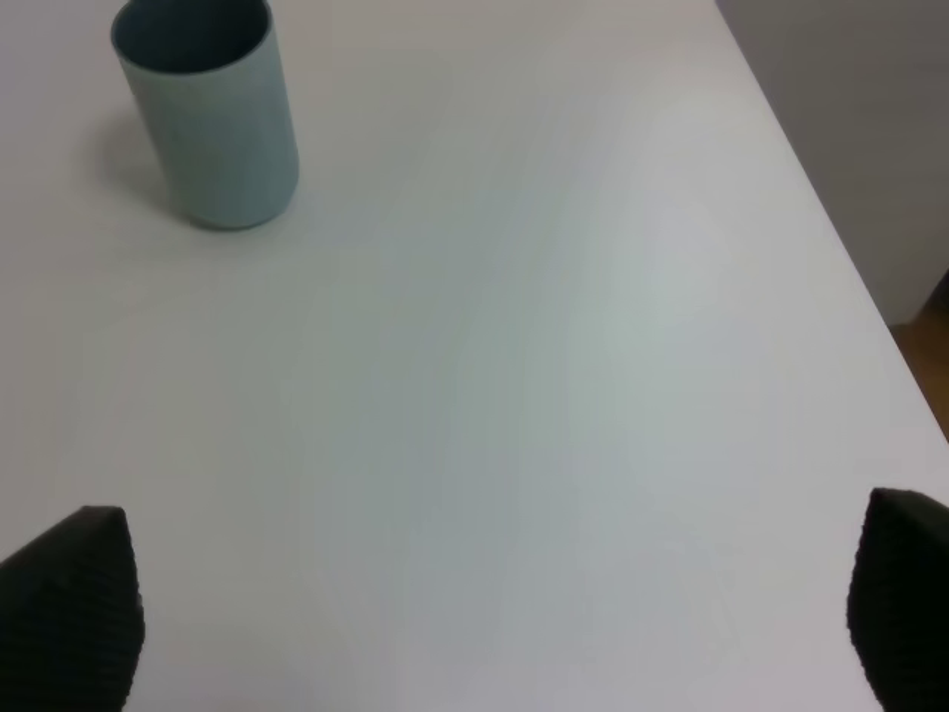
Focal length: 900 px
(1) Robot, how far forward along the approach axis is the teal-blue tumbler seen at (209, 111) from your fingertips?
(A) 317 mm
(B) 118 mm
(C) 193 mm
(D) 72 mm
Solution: A
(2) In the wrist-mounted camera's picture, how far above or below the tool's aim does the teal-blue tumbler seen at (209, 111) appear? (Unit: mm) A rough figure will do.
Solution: up: 19 mm
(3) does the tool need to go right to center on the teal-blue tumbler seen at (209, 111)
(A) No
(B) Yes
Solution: A
